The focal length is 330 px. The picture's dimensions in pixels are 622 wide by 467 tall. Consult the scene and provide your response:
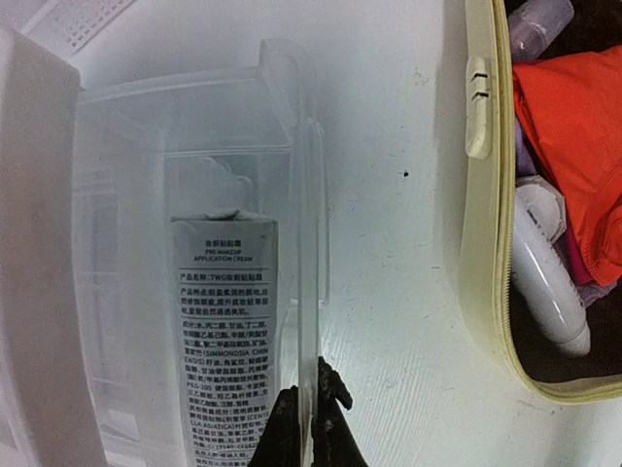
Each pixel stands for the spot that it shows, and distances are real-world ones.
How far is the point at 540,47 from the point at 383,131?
0.20 m

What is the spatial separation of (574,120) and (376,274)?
0.761ft

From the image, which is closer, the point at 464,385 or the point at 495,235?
the point at 495,235

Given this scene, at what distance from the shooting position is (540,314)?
0.675ft

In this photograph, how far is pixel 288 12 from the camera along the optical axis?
11.52 inches

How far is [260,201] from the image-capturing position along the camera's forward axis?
0.28 metres

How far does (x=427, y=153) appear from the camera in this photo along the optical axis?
0.28m

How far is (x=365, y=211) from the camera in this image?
0.28 m

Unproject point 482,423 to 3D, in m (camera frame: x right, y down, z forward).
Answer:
(0.181, 0.192, 0.269)

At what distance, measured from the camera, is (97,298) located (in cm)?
28.8

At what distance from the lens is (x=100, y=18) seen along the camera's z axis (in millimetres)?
291

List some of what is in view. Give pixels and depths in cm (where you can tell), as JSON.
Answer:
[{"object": "clear plastic drawer", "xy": [194, 185]}, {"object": "white plastic bottle", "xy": [544, 272], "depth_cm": 20.2}]

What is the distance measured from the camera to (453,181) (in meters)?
0.28

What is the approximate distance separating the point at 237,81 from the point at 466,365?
343mm

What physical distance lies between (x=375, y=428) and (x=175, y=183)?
29.3 cm

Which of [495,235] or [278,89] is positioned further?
[278,89]

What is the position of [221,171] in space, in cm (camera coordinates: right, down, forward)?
(-7.3, -5.5, 28.4)

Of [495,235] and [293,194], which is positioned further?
[293,194]
